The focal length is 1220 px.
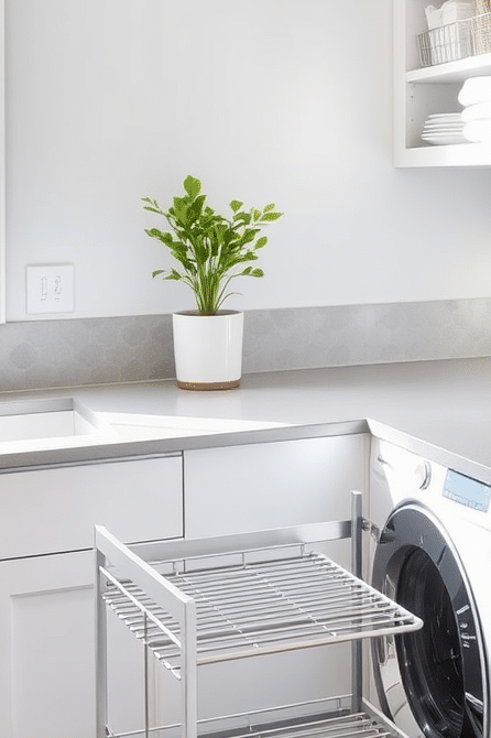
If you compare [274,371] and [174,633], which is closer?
[174,633]

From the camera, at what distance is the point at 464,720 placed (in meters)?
2.07

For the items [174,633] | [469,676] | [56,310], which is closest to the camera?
[174,633]

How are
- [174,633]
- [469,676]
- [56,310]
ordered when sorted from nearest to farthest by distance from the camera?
[174,633] < [469,676] < [56,310]

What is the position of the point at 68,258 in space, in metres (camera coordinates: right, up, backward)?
(-0.39, 0.25, -2.77)

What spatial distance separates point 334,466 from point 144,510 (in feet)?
1.22

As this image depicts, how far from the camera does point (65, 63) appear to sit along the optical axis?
2715 mm

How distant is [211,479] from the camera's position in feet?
7.56

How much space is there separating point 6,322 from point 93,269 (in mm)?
221

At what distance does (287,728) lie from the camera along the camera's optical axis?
2.15 meters

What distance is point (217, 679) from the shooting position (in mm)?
2323

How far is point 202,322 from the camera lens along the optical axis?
2.65 metres

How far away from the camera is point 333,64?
2.91 m

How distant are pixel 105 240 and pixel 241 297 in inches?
13.8

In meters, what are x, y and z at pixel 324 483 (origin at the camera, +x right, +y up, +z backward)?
(0.15, -0.22, -2.38)

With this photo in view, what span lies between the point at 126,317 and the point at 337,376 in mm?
503

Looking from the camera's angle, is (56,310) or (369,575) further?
(56,310)

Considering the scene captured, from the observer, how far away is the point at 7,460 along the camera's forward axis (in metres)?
2.16

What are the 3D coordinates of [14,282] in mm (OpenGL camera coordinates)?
(-504, 193, -2740)

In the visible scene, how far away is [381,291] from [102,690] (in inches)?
55.6

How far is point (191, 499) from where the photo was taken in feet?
7.54

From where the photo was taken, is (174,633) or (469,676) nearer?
(174,633)

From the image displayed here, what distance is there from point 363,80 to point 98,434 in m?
1.11
